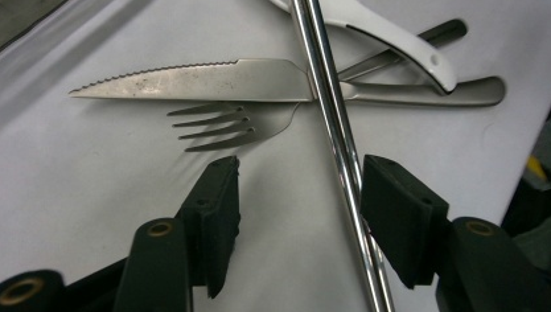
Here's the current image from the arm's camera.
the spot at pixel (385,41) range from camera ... 5.8 inches
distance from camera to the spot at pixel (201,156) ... 5.3 inches
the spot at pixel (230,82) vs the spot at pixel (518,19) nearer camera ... the spot at pixel (230,82)
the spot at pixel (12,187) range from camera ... 4.6 inches
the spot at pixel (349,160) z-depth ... 5.6 inches
